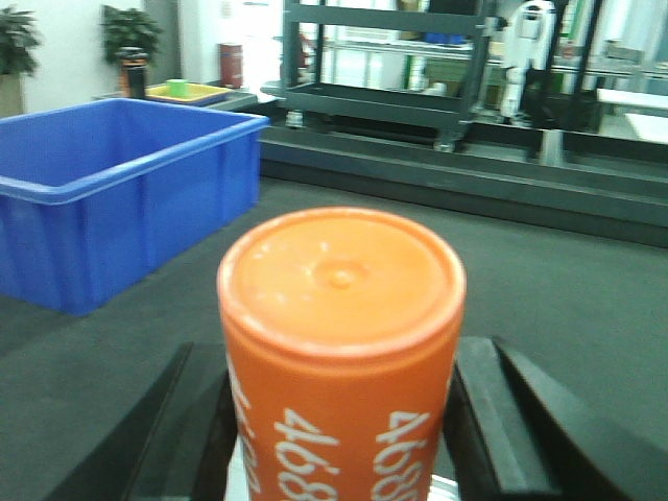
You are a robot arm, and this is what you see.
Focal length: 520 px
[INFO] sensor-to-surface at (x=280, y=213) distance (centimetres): 98
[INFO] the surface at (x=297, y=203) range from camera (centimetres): 103
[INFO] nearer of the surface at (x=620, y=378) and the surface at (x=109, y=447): surface at (x=109, y=447)
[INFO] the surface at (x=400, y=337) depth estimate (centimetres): 8
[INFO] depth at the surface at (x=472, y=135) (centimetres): 180
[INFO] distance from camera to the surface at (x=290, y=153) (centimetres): 111
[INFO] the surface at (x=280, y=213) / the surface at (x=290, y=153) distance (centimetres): 18
